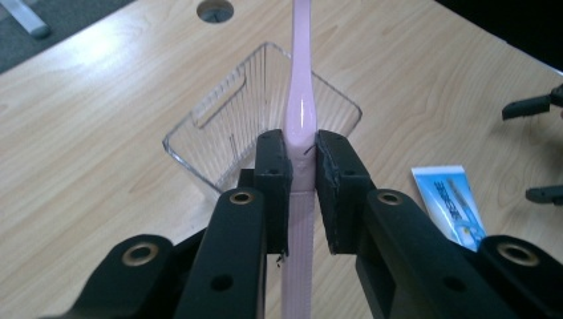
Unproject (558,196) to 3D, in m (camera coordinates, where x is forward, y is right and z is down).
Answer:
(0.257, 0.248, 0.033)

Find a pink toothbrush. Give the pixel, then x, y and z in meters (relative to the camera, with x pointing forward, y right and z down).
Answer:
[302, 113], at (0.116, 0.008, -0.019)

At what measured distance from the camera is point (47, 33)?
3.568 feet

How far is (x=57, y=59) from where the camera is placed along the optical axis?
331 mm

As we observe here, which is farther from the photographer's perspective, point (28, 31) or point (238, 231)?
point (28, 31)

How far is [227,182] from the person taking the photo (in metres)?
0.286

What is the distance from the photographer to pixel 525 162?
1.064 feet

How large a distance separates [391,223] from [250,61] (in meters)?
0.173

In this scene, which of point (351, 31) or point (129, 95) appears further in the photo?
point (351, 31)

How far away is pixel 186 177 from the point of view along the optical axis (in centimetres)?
28.6

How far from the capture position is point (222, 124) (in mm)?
224

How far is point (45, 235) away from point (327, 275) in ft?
0.833

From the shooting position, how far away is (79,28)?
1124mm

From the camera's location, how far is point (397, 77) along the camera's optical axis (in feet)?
1.175

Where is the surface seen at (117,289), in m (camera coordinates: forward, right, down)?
(0.052, -0.030, 0.023)

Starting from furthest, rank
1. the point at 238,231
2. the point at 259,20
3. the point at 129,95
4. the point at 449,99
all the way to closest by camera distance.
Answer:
1. the point at 259,20
2. the point at 449,99
3. the point at 129,95
4. the point at 238,231

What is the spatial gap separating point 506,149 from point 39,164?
0.500 m

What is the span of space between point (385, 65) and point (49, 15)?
4.528ft
